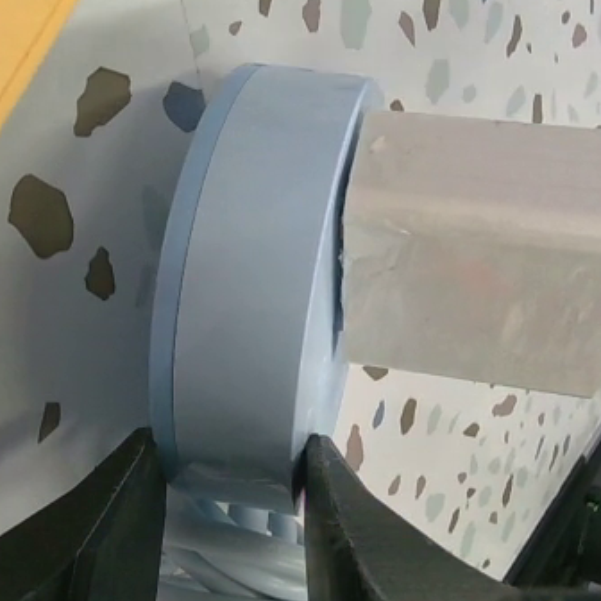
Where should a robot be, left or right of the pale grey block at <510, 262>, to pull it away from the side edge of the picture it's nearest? left
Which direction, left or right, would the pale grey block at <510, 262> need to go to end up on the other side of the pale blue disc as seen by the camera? left
